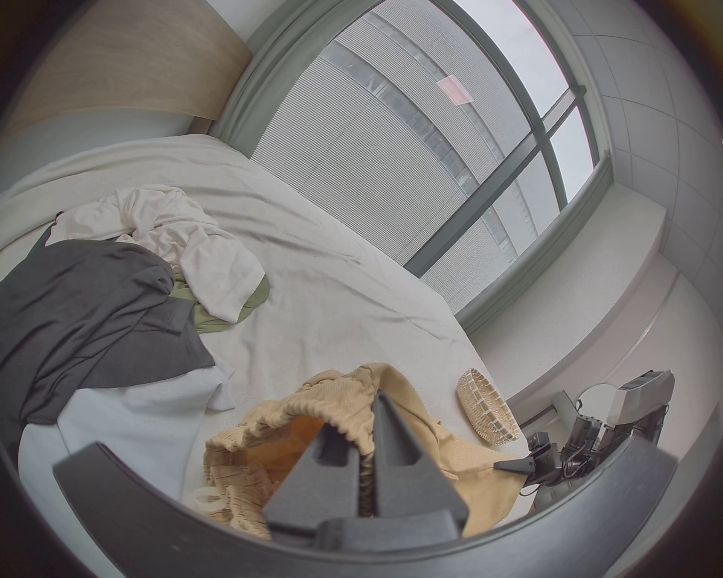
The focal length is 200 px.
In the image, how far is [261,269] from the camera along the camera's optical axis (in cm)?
32.8

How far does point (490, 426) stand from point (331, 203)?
1266 mm

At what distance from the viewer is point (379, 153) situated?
100.8cm

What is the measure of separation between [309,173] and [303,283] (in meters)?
0.894

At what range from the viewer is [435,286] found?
5.123 feet

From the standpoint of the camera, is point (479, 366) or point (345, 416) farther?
point (479, 366)

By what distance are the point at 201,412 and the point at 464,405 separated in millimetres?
577

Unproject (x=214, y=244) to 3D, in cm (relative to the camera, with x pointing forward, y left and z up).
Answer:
(25.8, 23.0, 7.1)

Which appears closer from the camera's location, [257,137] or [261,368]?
[261,368]

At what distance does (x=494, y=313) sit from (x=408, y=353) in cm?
166.4

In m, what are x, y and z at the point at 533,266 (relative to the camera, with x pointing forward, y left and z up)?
(1.454, -1.620, 0.222)

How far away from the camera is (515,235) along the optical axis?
4.547ft

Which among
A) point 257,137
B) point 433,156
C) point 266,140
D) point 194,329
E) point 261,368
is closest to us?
point 194,329

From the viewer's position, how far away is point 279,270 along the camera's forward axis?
15.45 inches

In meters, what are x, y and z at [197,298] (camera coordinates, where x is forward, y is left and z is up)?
(0.201, 0.206, -0.011)

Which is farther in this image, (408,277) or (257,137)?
(408,277)

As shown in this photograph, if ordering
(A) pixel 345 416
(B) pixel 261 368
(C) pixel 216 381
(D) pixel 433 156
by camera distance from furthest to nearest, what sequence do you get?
1. (D) pixel 433 156
2. (B) pixel 261 368
3. (C) pixel 216 381
4. (A) pixel 345 416

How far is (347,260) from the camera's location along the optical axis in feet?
2.229

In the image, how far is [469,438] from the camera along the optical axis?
378 mm

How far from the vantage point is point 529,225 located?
4.430 ft

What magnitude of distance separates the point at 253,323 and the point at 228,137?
1063mm

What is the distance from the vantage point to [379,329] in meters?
0.497

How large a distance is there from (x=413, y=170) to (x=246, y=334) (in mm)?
1281
